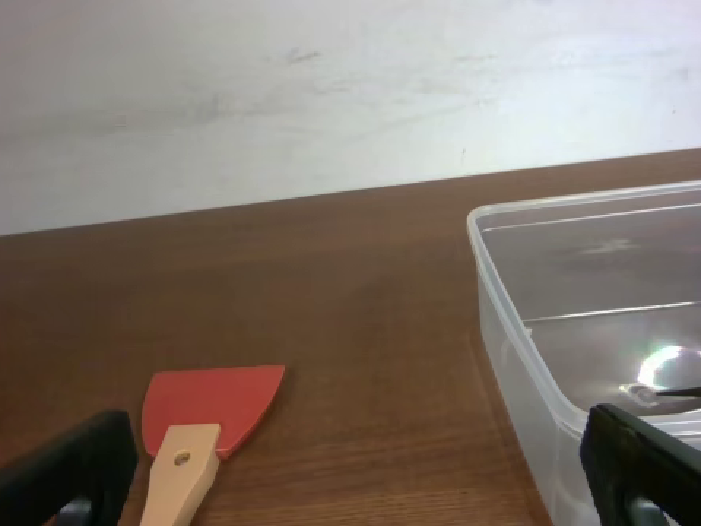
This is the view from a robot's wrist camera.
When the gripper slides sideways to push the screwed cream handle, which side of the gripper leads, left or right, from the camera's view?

left

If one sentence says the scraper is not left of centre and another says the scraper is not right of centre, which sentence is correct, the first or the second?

the second

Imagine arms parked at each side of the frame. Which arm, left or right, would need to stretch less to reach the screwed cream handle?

left

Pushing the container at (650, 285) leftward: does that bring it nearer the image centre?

yes

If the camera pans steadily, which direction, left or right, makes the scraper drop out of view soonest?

right

